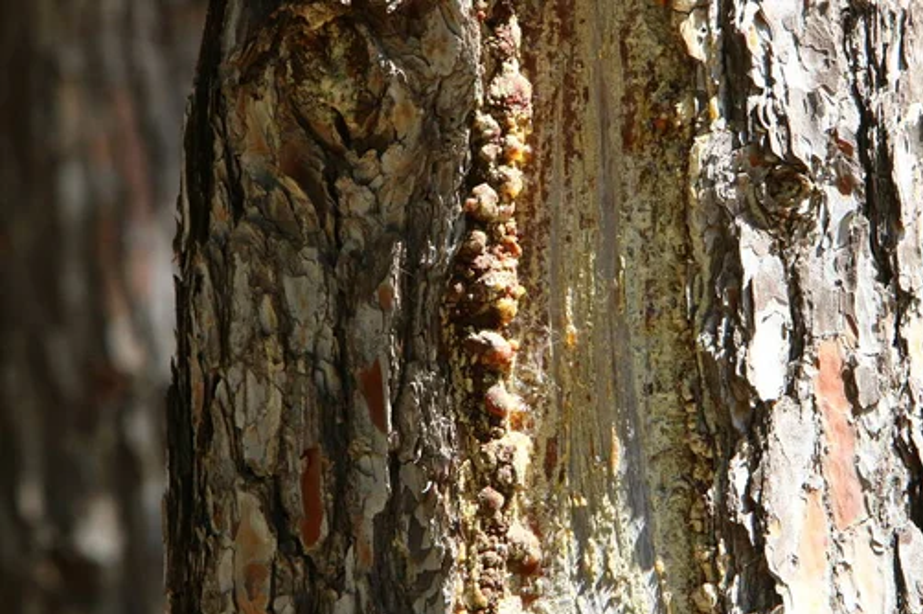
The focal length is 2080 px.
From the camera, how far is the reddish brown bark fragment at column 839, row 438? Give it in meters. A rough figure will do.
0.73 meters
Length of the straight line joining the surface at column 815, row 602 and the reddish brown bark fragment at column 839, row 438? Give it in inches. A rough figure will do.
2 inches
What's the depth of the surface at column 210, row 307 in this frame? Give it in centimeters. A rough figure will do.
74 centimeters
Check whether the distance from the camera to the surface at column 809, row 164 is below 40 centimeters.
No
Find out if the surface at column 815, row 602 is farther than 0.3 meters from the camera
Yes
